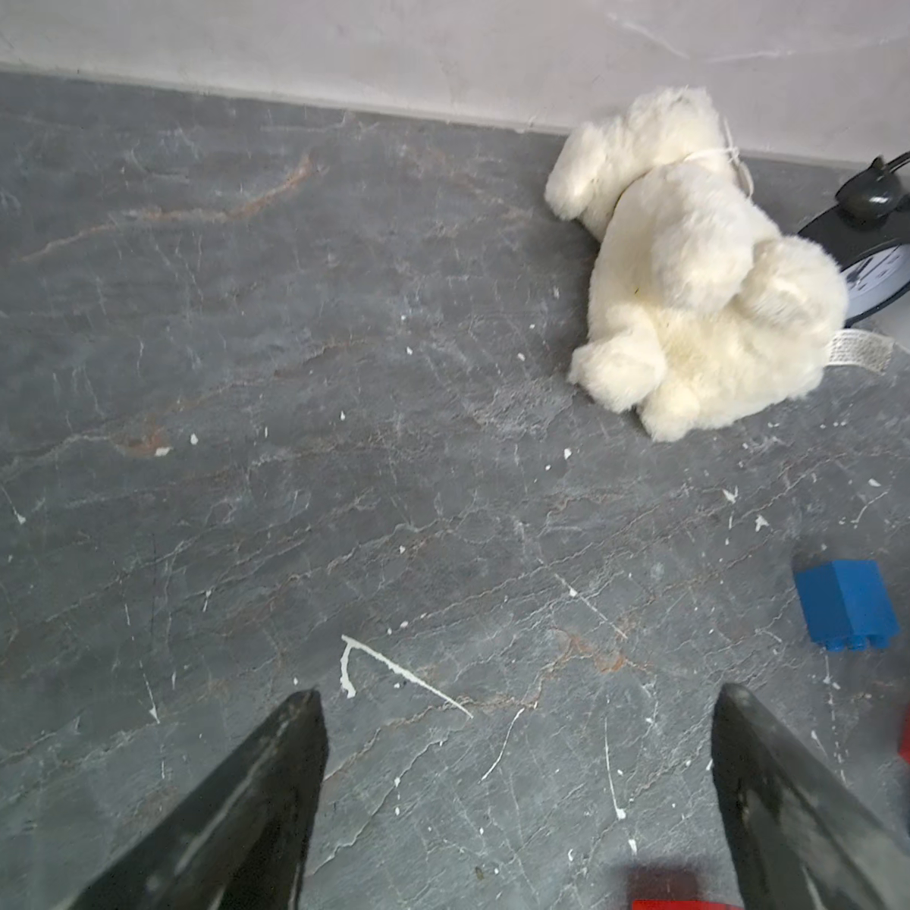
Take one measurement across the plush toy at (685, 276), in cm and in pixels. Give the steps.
Physical span ≈ 20.9 cm
Opposite edges: (623, 114), (740, 417)
Span in the image = √((740 − 623)² + (417 − 114)²) = 325 px
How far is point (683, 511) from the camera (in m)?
0.318
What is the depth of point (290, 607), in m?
0.240
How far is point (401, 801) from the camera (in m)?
0.218
